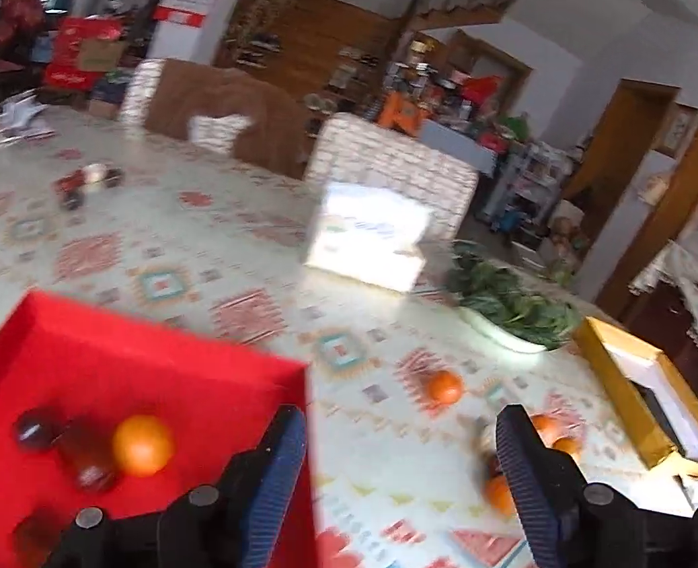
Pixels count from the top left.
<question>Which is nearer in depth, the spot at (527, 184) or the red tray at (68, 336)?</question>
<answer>The red tray at (68, 336)</answer>
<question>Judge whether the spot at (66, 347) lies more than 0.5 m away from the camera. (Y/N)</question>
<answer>N</answer>
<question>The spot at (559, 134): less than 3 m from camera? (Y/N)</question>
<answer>N</answer>
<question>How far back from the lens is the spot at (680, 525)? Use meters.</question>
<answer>0.05 m</answer>
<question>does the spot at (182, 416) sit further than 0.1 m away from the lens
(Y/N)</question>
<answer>Y</answer>
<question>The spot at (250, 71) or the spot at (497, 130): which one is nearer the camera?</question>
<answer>The spot at (497, 130)</answer>
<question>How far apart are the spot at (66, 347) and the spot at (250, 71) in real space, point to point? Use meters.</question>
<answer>3.61 m</answer>
